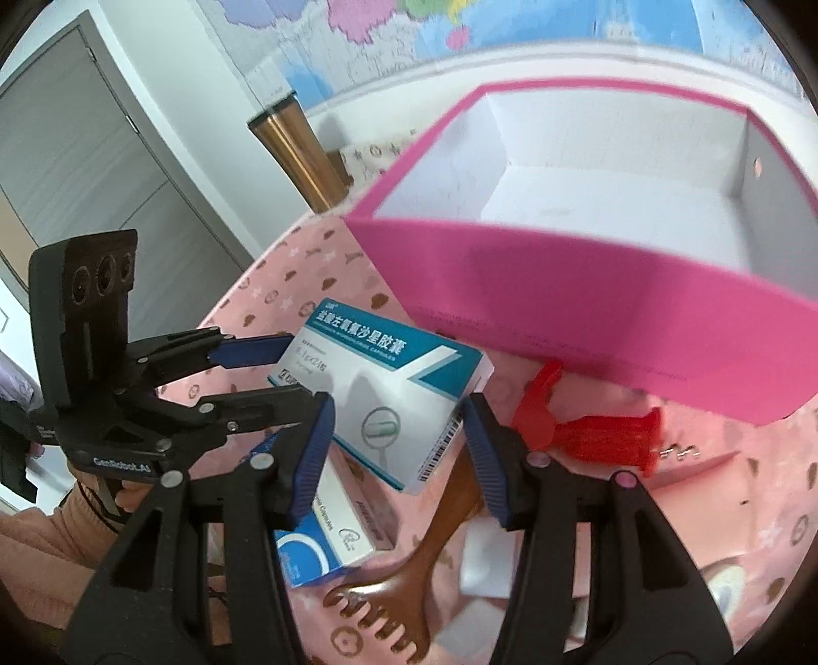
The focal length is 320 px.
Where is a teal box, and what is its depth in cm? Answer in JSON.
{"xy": [388, 388], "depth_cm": 13.0}
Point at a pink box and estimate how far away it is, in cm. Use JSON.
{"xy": [587, 327], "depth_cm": 12.6}
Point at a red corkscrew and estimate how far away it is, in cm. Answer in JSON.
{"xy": [593, 429], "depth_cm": 12.5}
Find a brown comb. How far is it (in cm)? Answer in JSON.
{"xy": [409, 578], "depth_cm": 12.3}
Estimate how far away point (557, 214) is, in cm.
24.7
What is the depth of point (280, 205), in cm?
91.8
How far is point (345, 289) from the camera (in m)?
0.310
